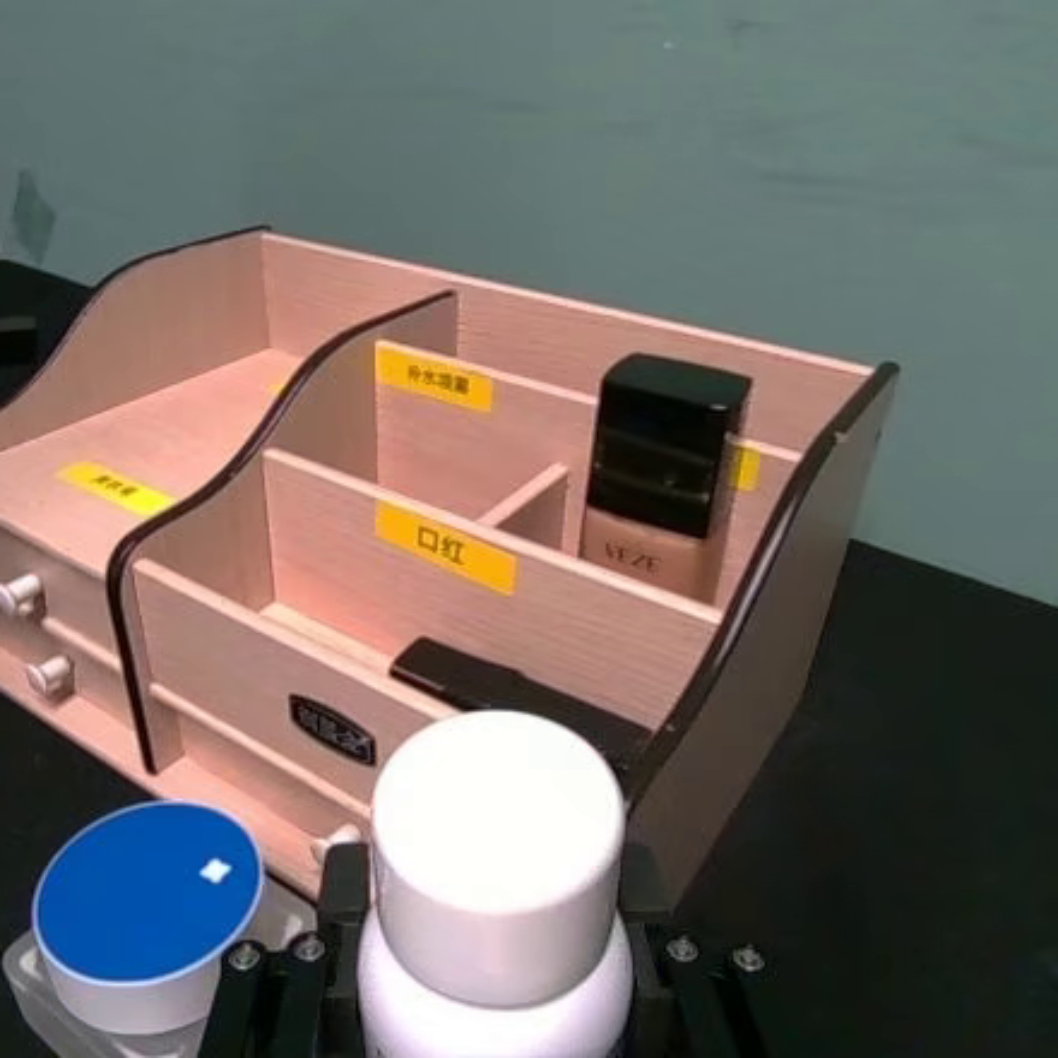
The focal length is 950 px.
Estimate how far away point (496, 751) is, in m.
0.131
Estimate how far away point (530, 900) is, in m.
0.112
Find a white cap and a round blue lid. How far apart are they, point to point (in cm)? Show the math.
White cap: pixel (496, 811), depth ≈ 12.3 cm
Round blue lid: pixel (150, 890), depth ≈ 22.5 cm
Difference across the image ≈ 8.9 cm
Depth difference = 22.5 - 12.3 = 10.2 cm
Distance = √(difference across the image² + depth difference²) = √(8.9² + 10.2²) = 13.5 cm
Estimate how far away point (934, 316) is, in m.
0.423
